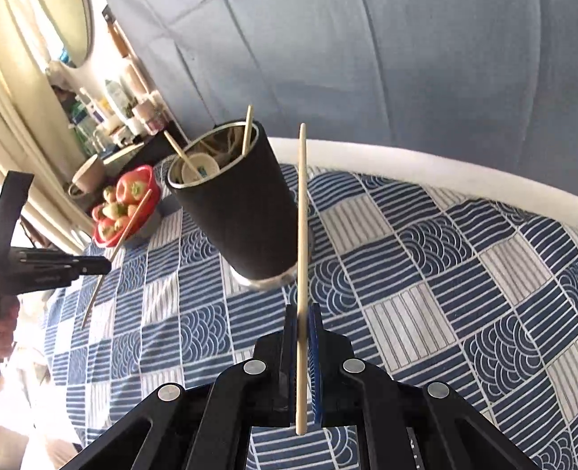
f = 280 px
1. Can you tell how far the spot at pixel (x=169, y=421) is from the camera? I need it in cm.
5.3 centimetres
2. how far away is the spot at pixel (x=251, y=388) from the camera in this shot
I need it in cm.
7.1 centimetres
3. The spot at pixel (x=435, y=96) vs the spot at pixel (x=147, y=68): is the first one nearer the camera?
yes
